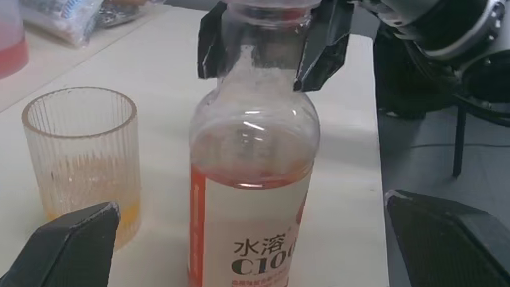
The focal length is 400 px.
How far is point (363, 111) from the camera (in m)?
0.467
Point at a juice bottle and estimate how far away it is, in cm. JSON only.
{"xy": [253, 128], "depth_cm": 17.3}
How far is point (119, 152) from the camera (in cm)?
24.2
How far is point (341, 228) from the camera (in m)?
0.308
